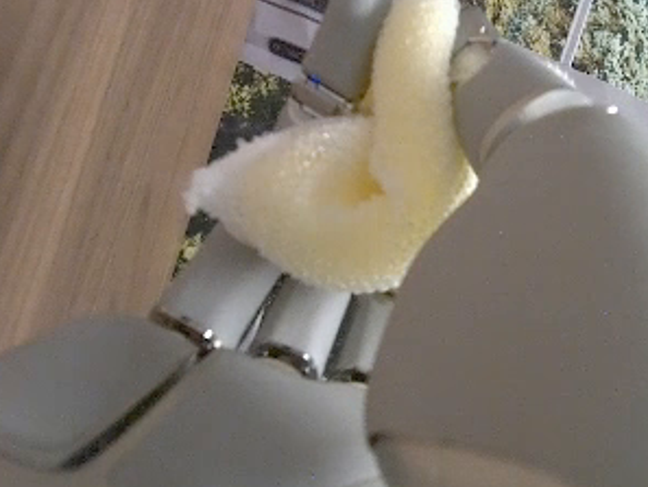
### Need the farther of pixel 241,123 and pixel 84,289 from the camera.
Pixel 241,123 is the more distant one.

### How long would a straight line from pixel 90,31 to pixel 84,289 be?
About 15 cm, straight-line.

### Pixel 90,31 — depth?
Its depth is about 28 cm.

### Is the distance from the camera to pixel 190,173 greater than the distance to pixel 132,33?
yes

### Between pixel 84,70 and pixel 594,57, how much farther out is the latter?
Roughly 12 cm farther from the camera.

### Give the 3D distance separating pixel 594,57 and pixel 190,173.
I'd say 37 cm.

